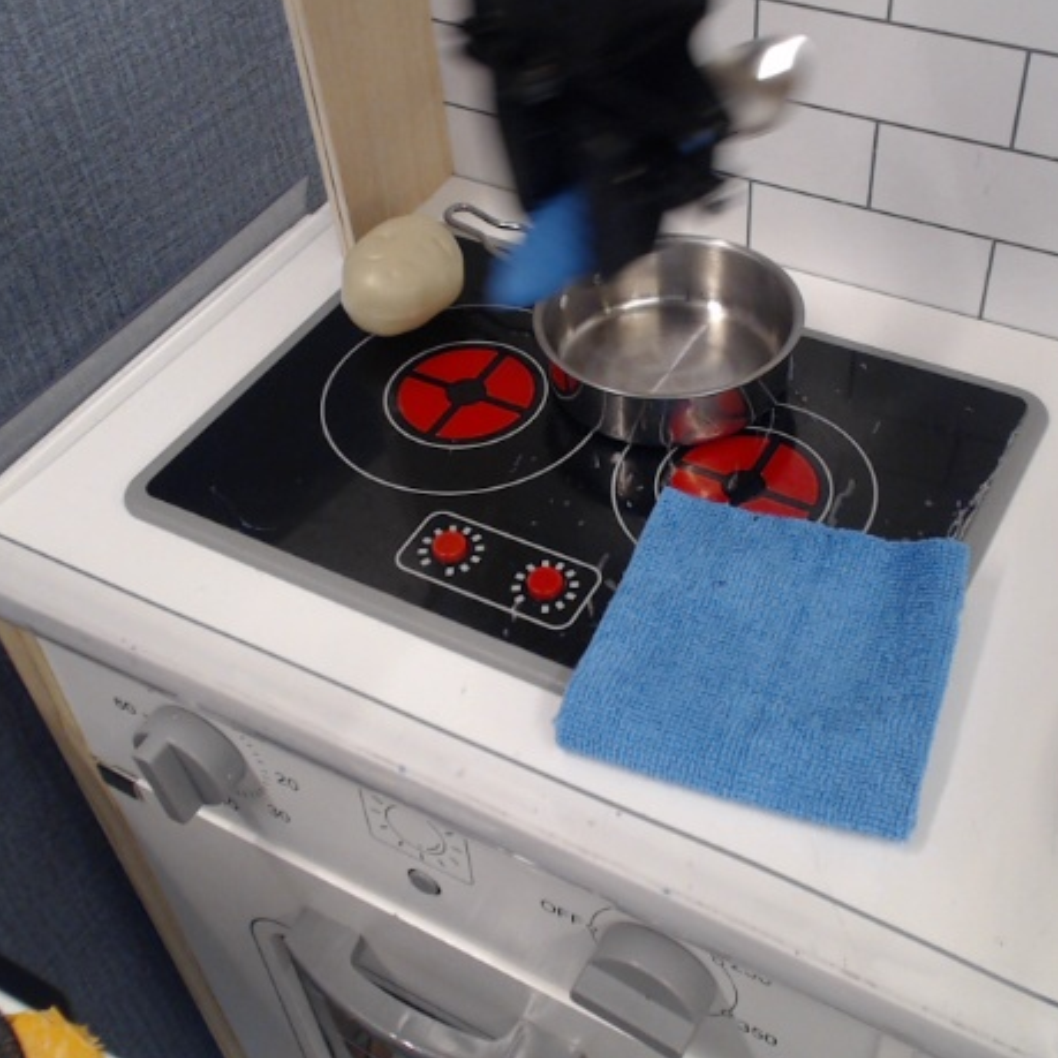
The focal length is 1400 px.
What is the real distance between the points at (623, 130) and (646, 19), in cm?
2.7
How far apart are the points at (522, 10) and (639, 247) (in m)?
0.075
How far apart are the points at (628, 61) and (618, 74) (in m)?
0.006
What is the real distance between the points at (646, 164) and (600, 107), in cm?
2.2
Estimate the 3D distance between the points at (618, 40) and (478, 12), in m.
0.059
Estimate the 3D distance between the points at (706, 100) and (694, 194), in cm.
2.3
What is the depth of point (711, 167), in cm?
34.6
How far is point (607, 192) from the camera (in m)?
0.362
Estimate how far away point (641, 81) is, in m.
0.343
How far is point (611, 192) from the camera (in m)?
0.360
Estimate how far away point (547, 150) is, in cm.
39.6
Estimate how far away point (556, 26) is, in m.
0.341
